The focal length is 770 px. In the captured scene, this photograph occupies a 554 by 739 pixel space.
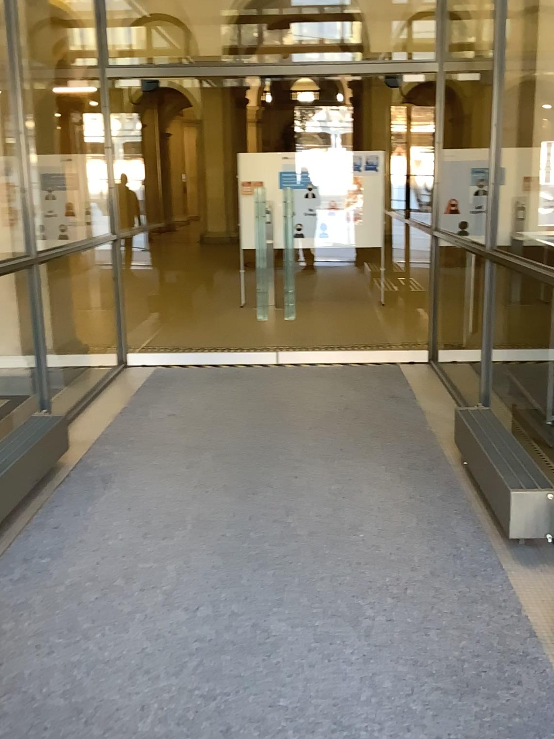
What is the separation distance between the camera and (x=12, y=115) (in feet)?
14.7

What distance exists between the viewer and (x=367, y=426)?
4.90m

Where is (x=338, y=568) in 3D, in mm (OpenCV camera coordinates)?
(252, 810, 3169)

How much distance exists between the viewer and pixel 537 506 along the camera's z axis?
317cm

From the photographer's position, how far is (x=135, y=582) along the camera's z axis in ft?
10.1

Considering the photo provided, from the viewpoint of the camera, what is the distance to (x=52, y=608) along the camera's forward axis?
2.92 m

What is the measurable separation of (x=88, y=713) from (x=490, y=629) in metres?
1.36

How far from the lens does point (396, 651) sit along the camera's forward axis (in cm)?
260

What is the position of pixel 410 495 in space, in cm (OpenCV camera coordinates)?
(67, 63, 385)

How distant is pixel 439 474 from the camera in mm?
4130

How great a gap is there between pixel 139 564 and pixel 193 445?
56.8 inches

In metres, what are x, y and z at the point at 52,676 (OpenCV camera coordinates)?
(-0.72, 0.98, 2.53)

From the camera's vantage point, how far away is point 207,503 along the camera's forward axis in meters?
3.84

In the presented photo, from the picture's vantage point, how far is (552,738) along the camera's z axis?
7.20 ft

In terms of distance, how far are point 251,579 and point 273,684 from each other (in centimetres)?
67
